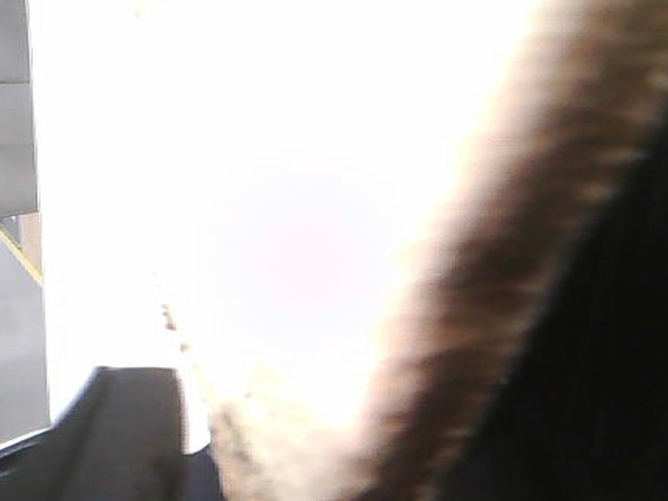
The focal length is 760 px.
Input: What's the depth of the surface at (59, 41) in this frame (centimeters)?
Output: 43.7
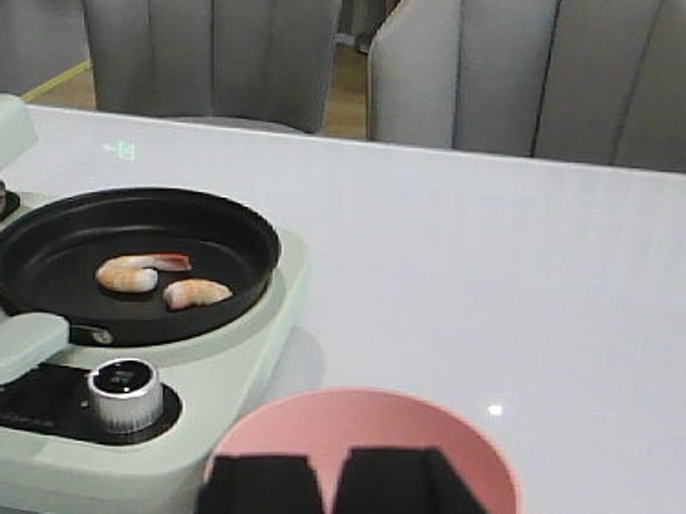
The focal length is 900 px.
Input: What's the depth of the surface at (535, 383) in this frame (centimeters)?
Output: 55.6
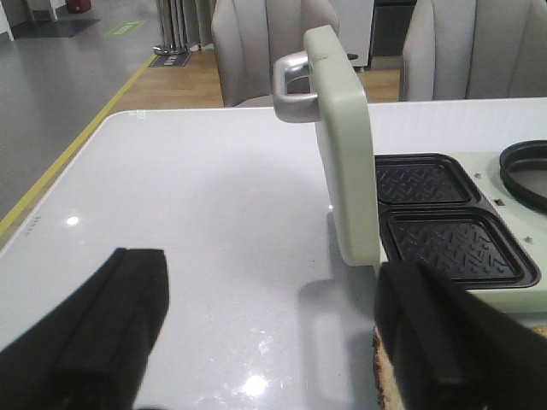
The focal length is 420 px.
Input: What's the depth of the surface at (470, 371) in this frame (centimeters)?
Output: 7.3
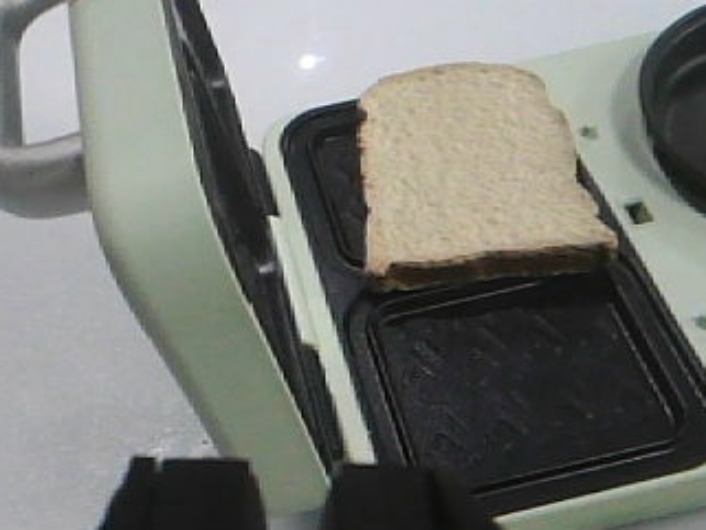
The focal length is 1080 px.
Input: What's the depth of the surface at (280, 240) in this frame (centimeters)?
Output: 50.2
